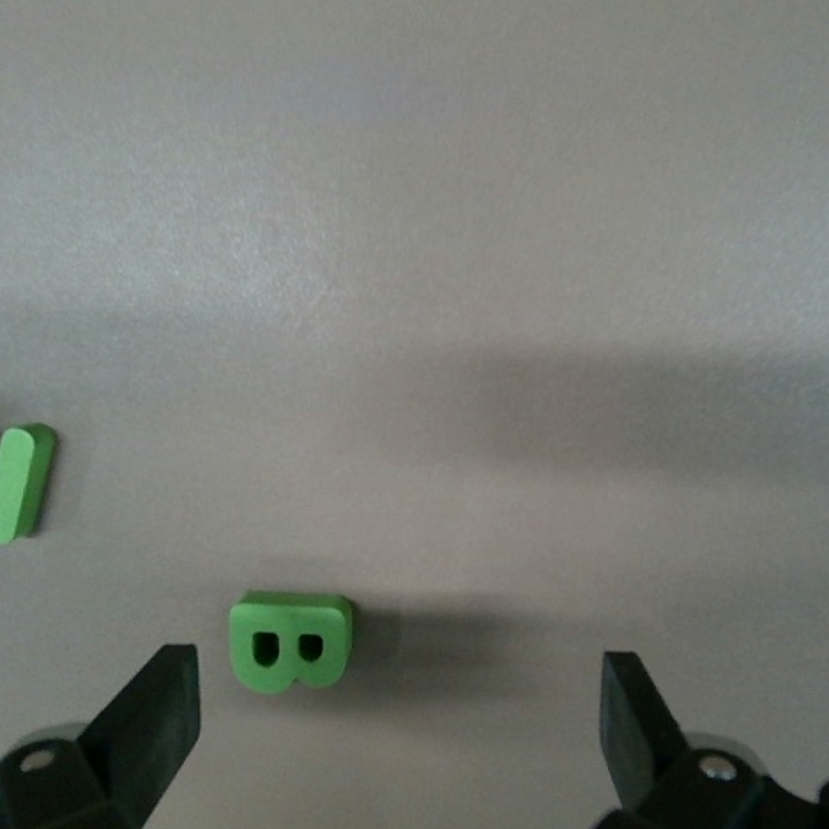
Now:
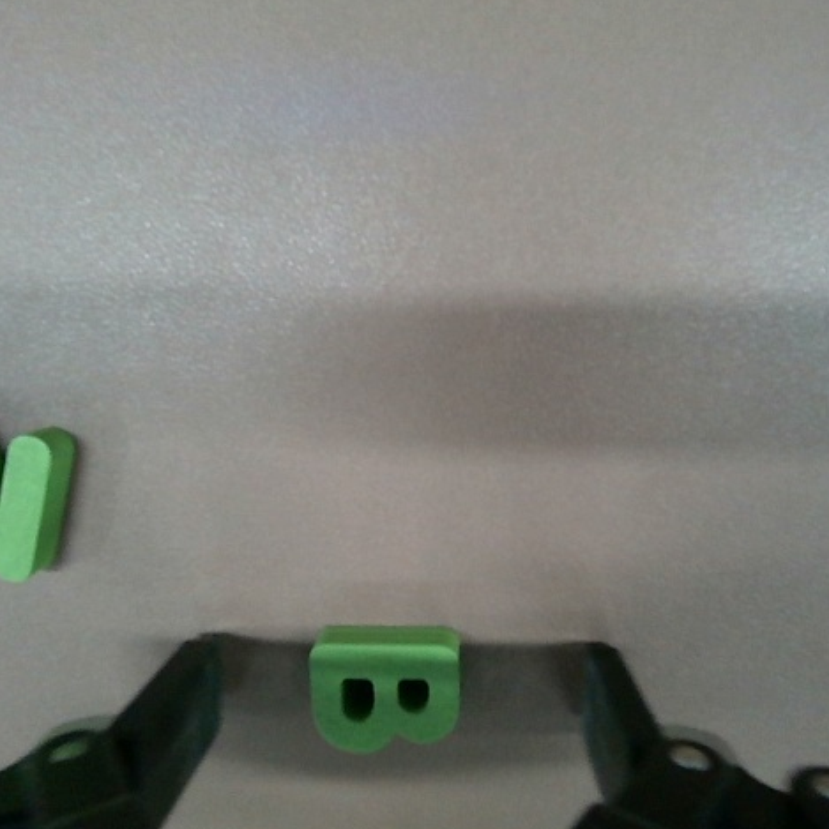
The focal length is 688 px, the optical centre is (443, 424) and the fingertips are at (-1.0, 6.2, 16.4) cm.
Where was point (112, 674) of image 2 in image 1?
[75, 624]
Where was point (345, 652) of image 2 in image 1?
[257, 610]
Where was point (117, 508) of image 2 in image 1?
[85, 489]
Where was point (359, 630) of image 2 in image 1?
[273, 594]
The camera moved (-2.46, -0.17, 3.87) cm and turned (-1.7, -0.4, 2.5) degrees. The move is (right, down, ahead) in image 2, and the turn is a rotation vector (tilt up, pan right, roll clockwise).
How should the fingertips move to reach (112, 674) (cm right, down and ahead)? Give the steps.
Match in image 1: (75, 624)
Lens distortion: small
With the camera's turn undone = (75, 624) rotated by (1.7, 0.4, -2.5) degrees = (93, 617)
Parallax in y = 617 - 674 = -57 px
Pixels from centre = 617 - 424 = 193 px
Depth = (focal length · move down - pixels from centre · move ahead) / parallax = (688 · (-0.17) - 193 · 3.87) / (-57) = (-116.96 - 746.91) / (-57) = -863.87 / (-57) = 15.2 cm
Right of the camera = (x - centre x) · depth / focal length = (112 - 443) · 15.2 / 688 = -7.3 cm
Down from the camera = (y - centre y) · depth / focal length = (674 - 424) · 15.2 / 688 = 5.5 cm
Offset = (right, down, depth) - fingertips = (-7.3, 5.5, 15.2) - (-1.0, 6.2, 16.4) = (-6.3, -0.7, -1.2) cm
Would the fingertips close on that exact spot? no
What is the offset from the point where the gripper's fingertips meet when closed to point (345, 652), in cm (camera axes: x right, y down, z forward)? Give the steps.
Match in image 1: (257, 610)
Lens distortion: small
With the camera's turn undone = (257, 610) rotated by (1.7, 0.4, -2.5) degrees = (271, 596)
Parallax in x = 271 - 345 = -74 px
Pixels from centre = 271 - 443 = -172 px
Depth = (focal length · move right - pixels from centre · move ahead) / parallax = (688 · (-2.46) - (-172) · 3.87) / (-74) = (-1692.48 - (-665.64)) / (-74) = -1026.84 / (-74) = 13.9 cm
Right of the camera = (x - centre x) · depth / focal length = (345 - 443) · 13.9 / 688 = -2.0 cm
Down from the camera = (y - centre y) · depth / focal length = (652 - 424) · 13.9 / 688 = 4.6 cm
Offset = (right, down, depth) - fingertips = (-2.0, 4.6, 13.9) - (-1.0, 6.2, 16.4) = (-1.0, -1.6, -2.5) cm
Would the fingertips close on that exact spot? no
